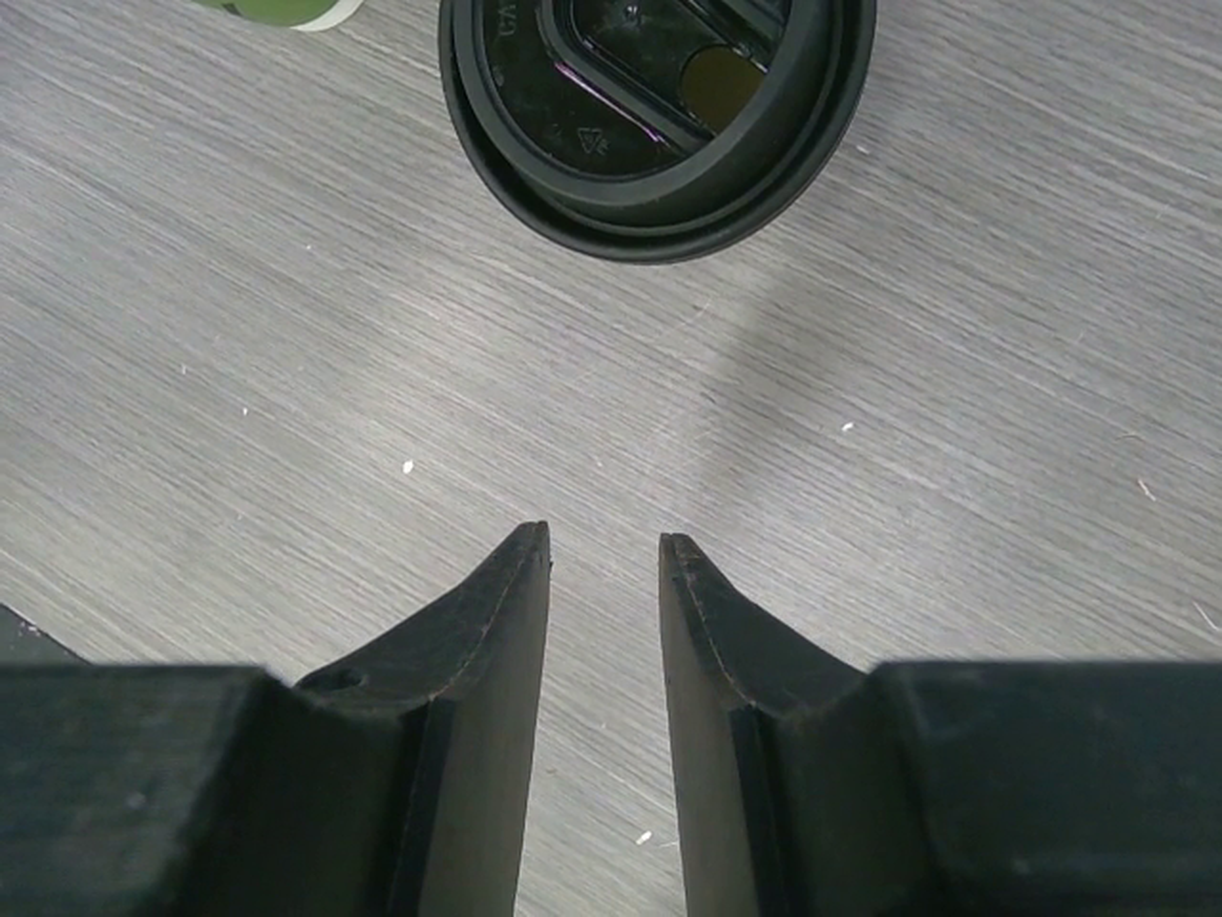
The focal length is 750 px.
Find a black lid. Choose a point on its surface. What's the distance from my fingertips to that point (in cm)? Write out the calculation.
Where the fingertips would meet: pixel (599, 548), depth ≈ 14.9 cm
Black lid: pixel (642, 128), depth ≈ 14.1 cm
Forward = object depth − fingertip depth = 14.1 − 14.9 = -0.8 cm
Right of the fingertips ≈ 0.8 cm
Down from the fingertips ≈ -8.0 cm
Distance = √(forward² + right² + down²) = √((-0.8)² + 0.8² + (-8.0)²) = 8.1 cm
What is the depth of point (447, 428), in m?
0.300
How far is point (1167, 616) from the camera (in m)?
0.246
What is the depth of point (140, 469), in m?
0.345
